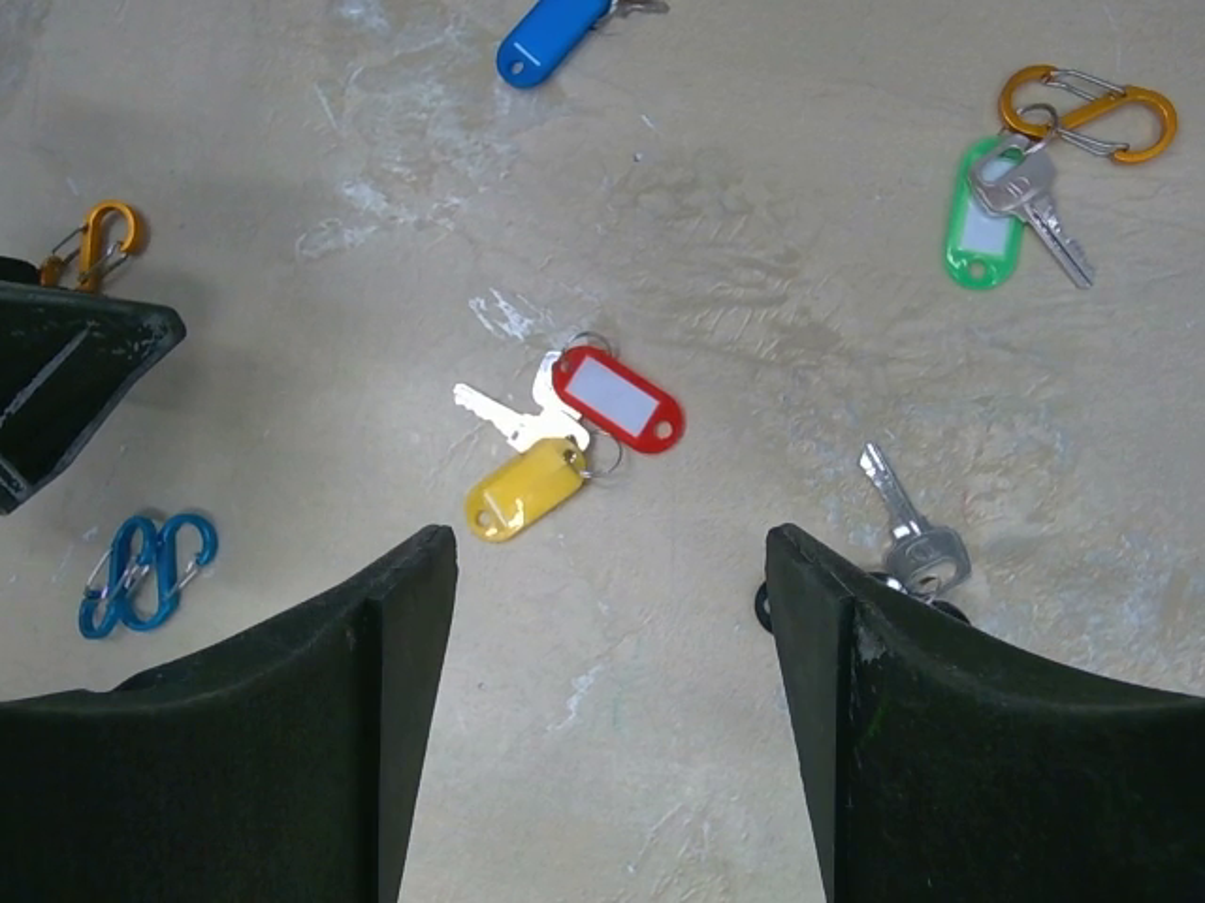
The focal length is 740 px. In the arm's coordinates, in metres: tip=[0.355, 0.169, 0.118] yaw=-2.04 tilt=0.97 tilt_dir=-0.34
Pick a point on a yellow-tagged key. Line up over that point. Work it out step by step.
Yellow-tagged key: at (546, 475)
Spot straight below the gripper: (671, 527)
Offset right in the picture ≈ -0.042 m
Offset up in the picture ≈ 0.018 m
Picture right, in the arm's axes = (cos(yaw), sin(yaw)) = (cos(-2.04), sin(-2.04)) = (-0.452, -0.892)
Picture up, in the arm's axes = (-sin(yaw), cos(yaw)) = (0.892, -0.452)
Move = offset right · picture right + offset up · picture up = -0.042 · (-0.452, -0.892) + 0.018 · (0.892, -0.452) = (0.035, 0.029) m
Goal = tip + move = (0.355, 0.169) + (0.035, 0.029) = (0.390, 0.198) m
Distance to move = √(0.035² + 0.029²) = 0.045 m
Already lined up (within 0.02 m)? 0.045 ≥ 0.02, so no
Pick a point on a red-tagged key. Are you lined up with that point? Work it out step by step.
Red-tagged key: at (642, 414)
Spot straight below the gripper: (671, 527)
Offset right in the picture ≈ -0.008 m
Offset up in the picture ≈ 0.038 m
Picture right, in the arm's axes = (cos(yaw), sin(yaw)) = (cos(-2.04), sin(-2.04)) = (-0.452, -0.892)
Picture up, in the arm's axes = (-sin(yaw), cos(yaw)) = (0.892, -0.452)
Move = offset right · picture right + offset up · picture up = -0.008 · (-0.452, -0.892) + 0.038 · (0.892, -0.452) = (0.038, -0.010) m
Goal = tip + move = (0.355, 0.169) + (0.038, -0.010) = (0.393, 0.159) m
Distance to move = √(0.038² + (-0.010)²) = 0.039 m
Lined up (within 0.02 m)? 0.039 ≥ 0.02, so no
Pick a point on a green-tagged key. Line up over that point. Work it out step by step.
Green-tagged key: at (981, 239)
Spot straight below the gripper: (671, 527)
Offset right in the picture ≈ 0.102 m
Offset up in the picture ≈ 0.091 m
Picture right, in the arm's axes = (cos(yaw), sin(yaw)) = (cos(-2.04), sin(-2.04)) = (-0.452, -0.892)
Picture up, in the arm's axes = (-sin(yaw), cos(yaw)) = (0.892, -0.452)
Move = offset right · picture right + offset up · picture up = 0.102 · (-0.452, -0.892) + 0.091 · (0.892, -0.452) = (0.035, -0.132) m
Goal = tip + move = (0.355, 0.169) + (0.035, -0.132) = (0.390, 0.037) m
Distance to move = √(0.035² + (-0.132)²) = 0.137 m
Already lined up (within 0.02 m)? 0.137 ≥ 0.02, so no
